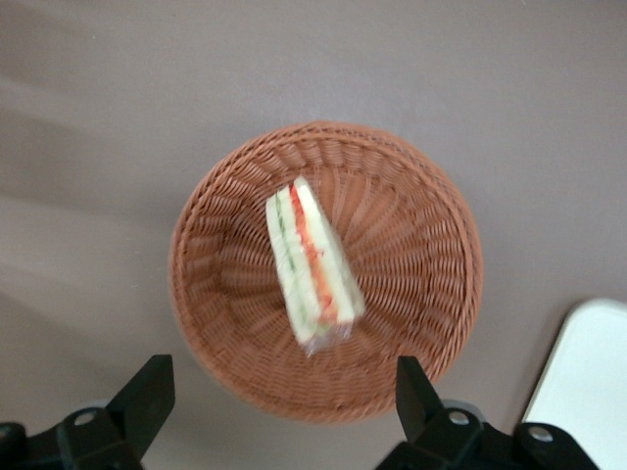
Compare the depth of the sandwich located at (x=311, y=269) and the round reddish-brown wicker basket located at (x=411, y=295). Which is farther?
The round reddish-brown wicker basket is the farther one.
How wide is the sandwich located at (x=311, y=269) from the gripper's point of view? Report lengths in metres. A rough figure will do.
0.06 metres or so.
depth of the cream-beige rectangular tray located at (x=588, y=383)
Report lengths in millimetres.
The cream-beige rectangular tray located at (x=588, y=383) sits about 427 millimetres away.
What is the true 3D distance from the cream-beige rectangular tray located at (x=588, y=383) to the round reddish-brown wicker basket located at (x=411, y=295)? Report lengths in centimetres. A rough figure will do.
Close to 23 centimetres.
